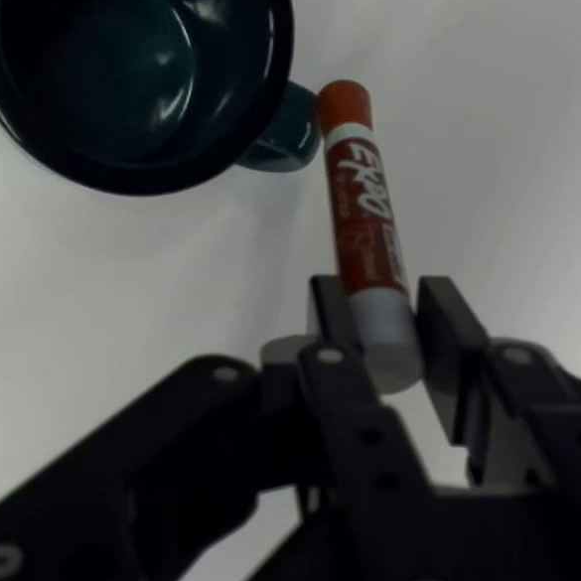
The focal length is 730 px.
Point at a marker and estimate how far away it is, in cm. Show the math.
Location: (366, 242)
Endpoints: (335, 242), (395, 231)
Apparent span = sqrt((395 - 335)**2 + (242 - 231)**2) = 61 px
Actual span ~ 1.6 cm
Distance from the camera = focal length * actual span / apparent span = 730 * 1.6 / 61 = 19.1 cm
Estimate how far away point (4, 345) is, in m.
0.312
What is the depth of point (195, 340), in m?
0.341
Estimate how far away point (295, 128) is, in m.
0.273
